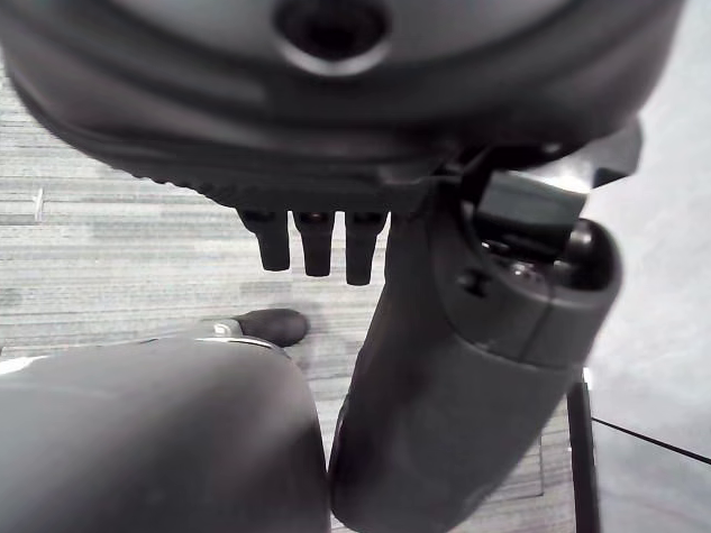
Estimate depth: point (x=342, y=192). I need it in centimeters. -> about 7.2 cm
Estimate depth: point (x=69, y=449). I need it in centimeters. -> about 7.3 cm
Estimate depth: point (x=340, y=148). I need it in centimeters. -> about 6.3 cm
